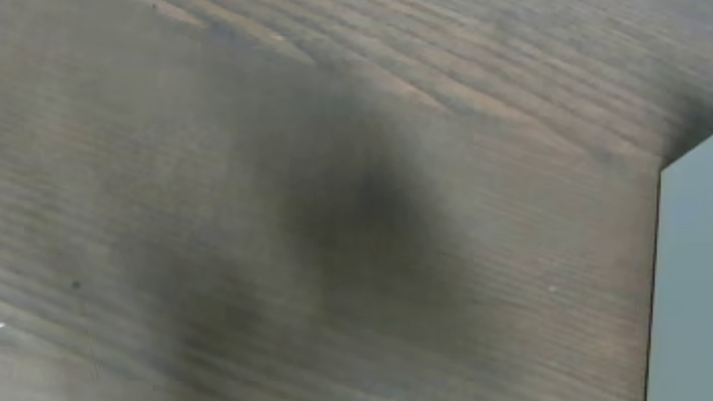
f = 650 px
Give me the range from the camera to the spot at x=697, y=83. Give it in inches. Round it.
around 16 inches

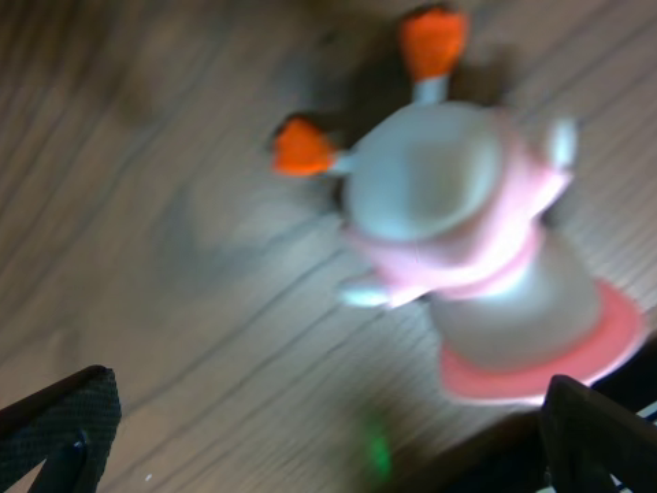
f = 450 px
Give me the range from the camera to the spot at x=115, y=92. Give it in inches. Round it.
around 5 inches

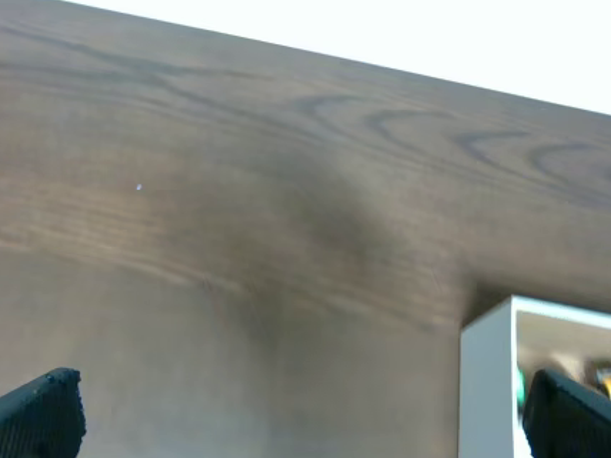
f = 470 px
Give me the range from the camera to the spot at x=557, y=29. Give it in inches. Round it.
around 21 inches

